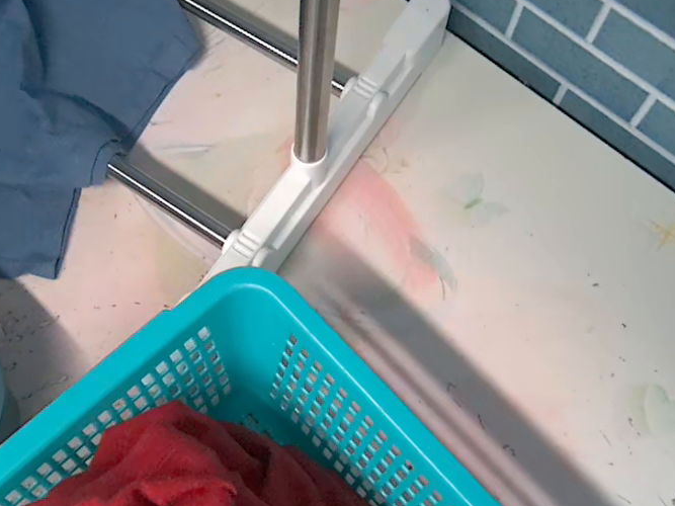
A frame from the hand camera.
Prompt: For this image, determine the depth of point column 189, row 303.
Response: Around 39.1 cm

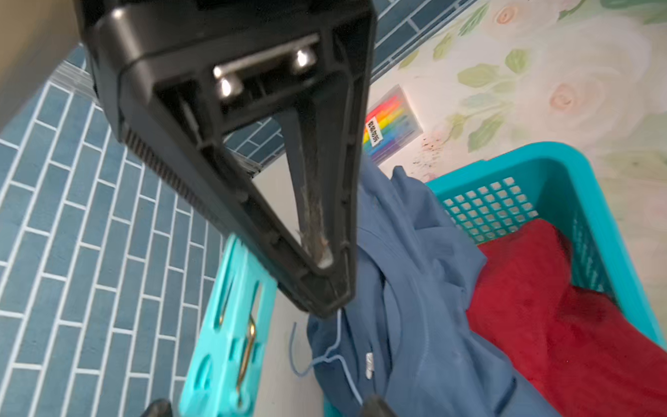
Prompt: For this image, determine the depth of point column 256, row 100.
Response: Around 7.5 cm

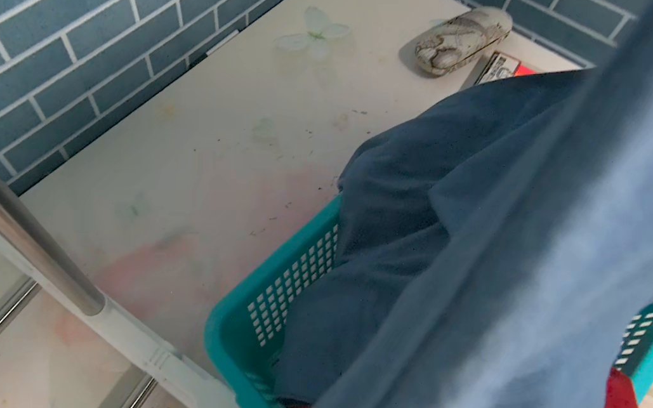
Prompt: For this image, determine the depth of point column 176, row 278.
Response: Around 43.9 cm

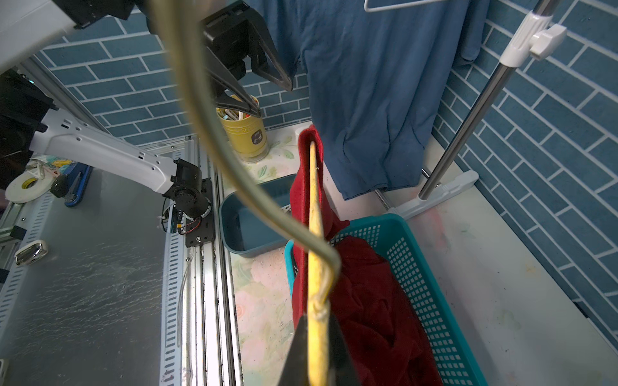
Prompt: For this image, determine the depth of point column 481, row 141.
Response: Around 58.9 cm

